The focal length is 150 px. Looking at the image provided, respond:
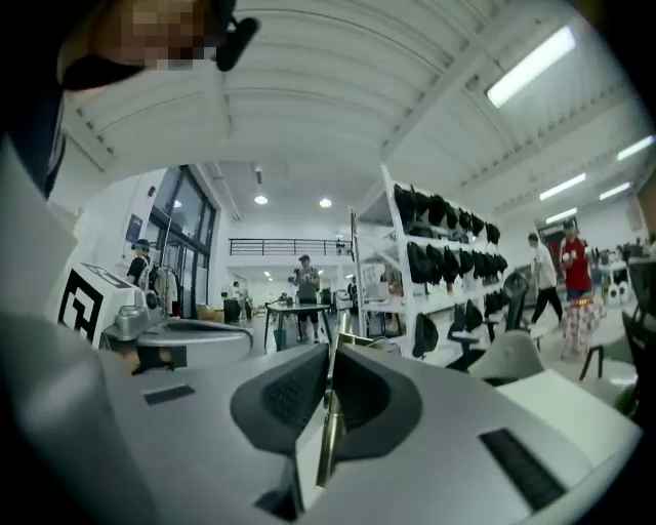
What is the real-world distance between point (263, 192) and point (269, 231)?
6.102ft

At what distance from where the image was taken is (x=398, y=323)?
8.893ft

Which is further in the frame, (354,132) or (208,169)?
(208,169)

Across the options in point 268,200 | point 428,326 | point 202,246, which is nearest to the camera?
point 428,326

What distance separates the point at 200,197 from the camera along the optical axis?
4205 millimetres

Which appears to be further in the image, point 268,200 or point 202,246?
point 268,200

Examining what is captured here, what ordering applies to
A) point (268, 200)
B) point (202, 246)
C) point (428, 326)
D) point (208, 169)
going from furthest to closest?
point (268, 200) > point (202, 246) > point (208, 169) > point (428, 326)

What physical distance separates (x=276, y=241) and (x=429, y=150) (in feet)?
21.116

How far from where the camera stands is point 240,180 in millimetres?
4645

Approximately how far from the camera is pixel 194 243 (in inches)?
153.63

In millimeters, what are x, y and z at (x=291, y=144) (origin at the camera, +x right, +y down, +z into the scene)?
(-453, -1409, 1501)

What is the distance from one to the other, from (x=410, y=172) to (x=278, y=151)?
6.726 feet

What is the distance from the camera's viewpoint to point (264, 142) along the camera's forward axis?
1.397m

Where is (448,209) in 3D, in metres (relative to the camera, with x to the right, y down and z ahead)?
(0.969, -0.460, 1.057)

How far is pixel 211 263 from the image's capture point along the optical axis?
499.9 centimetres

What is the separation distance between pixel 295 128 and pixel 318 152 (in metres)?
0.381

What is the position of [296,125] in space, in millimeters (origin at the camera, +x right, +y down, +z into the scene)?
(-376, -1553, 1356)

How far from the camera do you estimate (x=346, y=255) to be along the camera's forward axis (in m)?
7.431

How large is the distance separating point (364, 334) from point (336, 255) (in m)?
6.129

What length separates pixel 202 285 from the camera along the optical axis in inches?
177.54

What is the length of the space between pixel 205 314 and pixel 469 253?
587.0 cm

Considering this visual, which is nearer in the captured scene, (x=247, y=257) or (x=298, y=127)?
(x=298, y=127)

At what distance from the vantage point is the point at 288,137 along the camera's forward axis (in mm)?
1462
